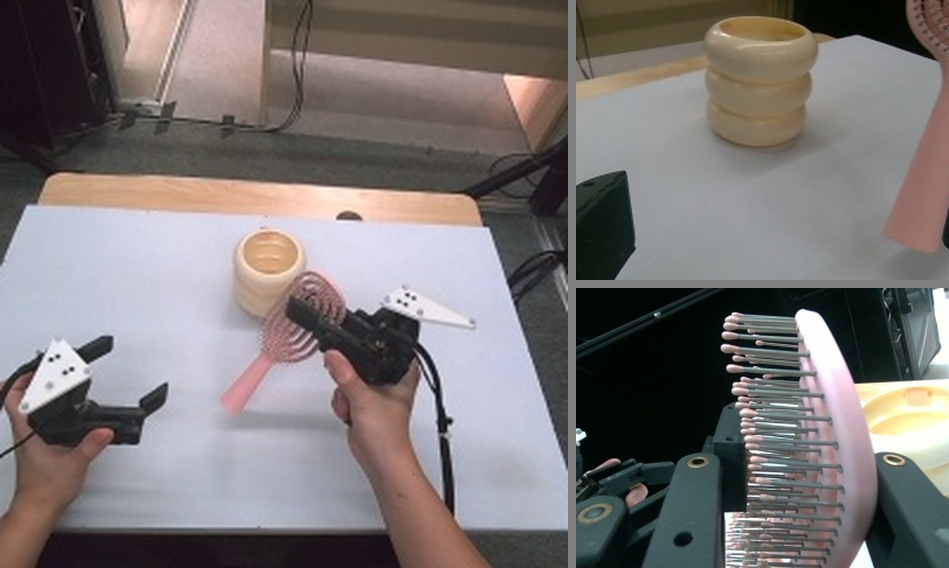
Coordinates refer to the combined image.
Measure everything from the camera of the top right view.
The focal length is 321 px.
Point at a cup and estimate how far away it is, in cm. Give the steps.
Position in the image: (759, 81)
Edges: (706, 81), (811, 81)
Size in pixels = 811 - 706 = 105 px
Actual size ≈ 9.6 cm
Distance from the camera = focal length · actual size / size in pixels = 321 · 9.6 / 105 = 29.3 cm
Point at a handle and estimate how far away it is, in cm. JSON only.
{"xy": [935, 161], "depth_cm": 18.3}
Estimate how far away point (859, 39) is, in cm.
60.8
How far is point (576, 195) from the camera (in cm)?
7.5
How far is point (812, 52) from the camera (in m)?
0.27
